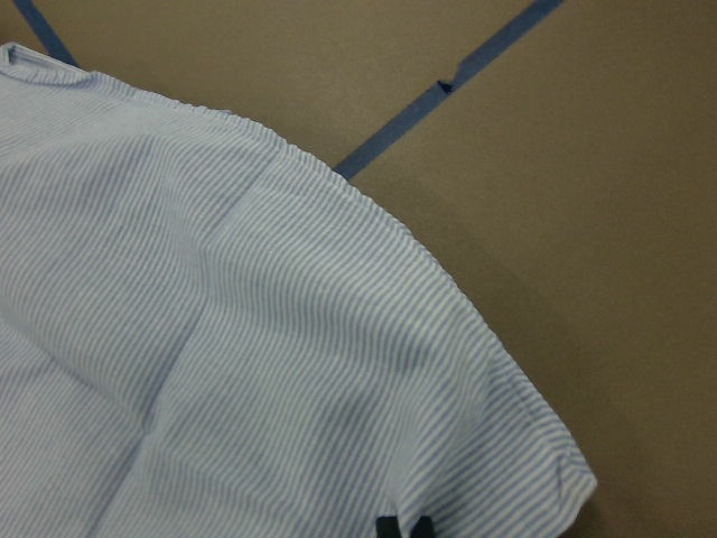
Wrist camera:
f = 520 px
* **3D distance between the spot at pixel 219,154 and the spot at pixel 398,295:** 9.8 cm.
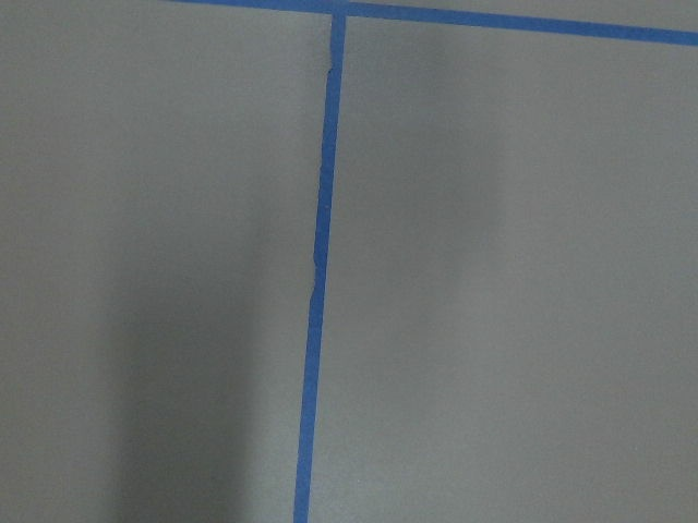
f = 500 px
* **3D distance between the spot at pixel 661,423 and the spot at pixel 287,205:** 30.2 cm.
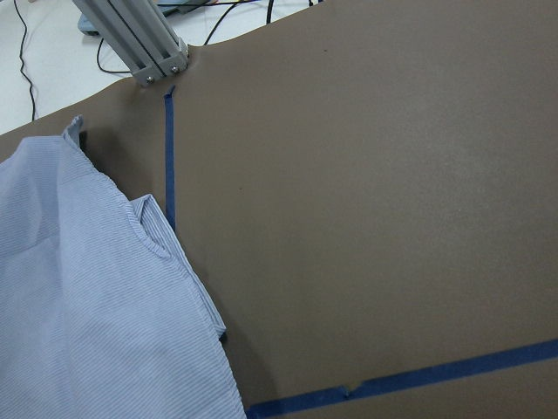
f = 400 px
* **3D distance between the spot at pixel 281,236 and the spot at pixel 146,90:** 27.4 cm.
